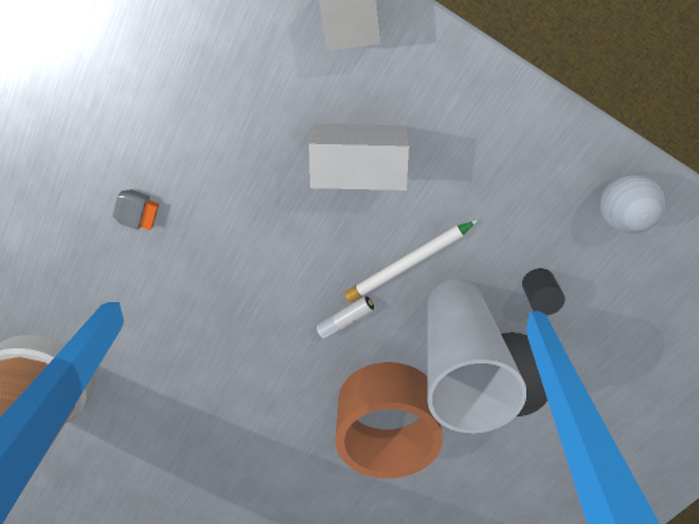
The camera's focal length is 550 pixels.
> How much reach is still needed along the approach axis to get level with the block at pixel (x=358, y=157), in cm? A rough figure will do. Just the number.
24
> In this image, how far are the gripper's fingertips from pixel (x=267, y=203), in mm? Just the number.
318
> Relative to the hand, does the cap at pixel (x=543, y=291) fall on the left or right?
right
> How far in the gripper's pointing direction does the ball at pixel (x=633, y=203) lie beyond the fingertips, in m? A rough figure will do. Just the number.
0.25
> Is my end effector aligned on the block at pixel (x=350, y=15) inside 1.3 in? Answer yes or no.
yes
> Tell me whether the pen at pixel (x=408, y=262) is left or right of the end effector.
right
